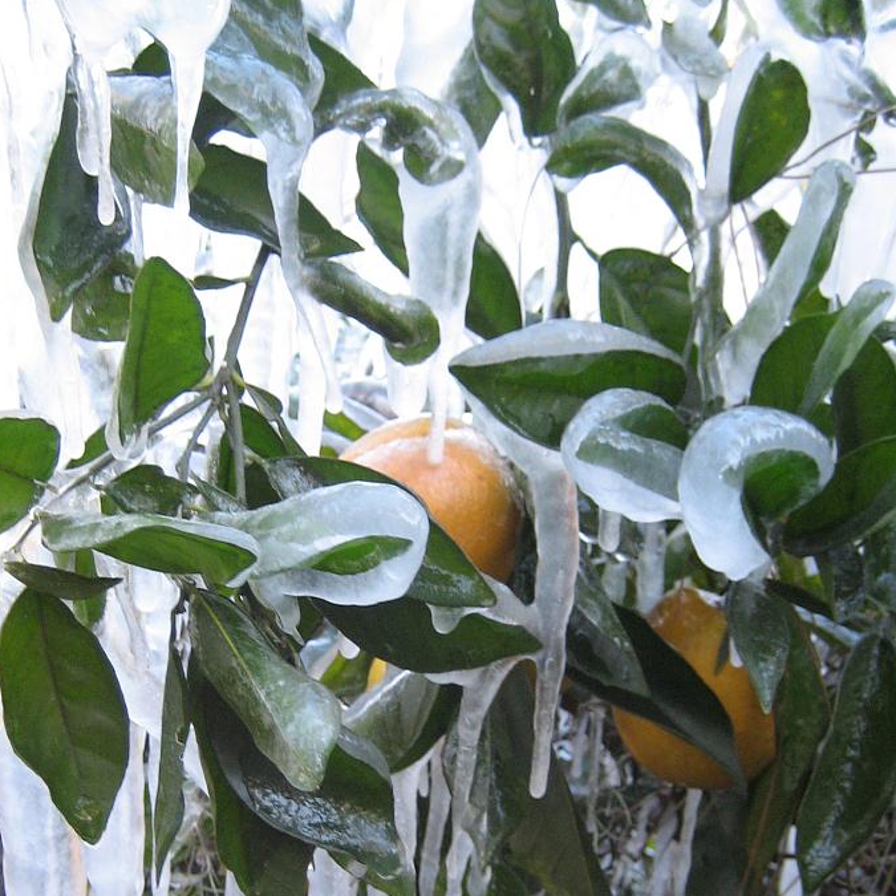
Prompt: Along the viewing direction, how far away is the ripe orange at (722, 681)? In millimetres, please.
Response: 816 mm.

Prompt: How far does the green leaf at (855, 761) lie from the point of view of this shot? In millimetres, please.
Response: 753 mm.

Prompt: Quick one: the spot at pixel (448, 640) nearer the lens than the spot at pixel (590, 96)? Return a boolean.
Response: True

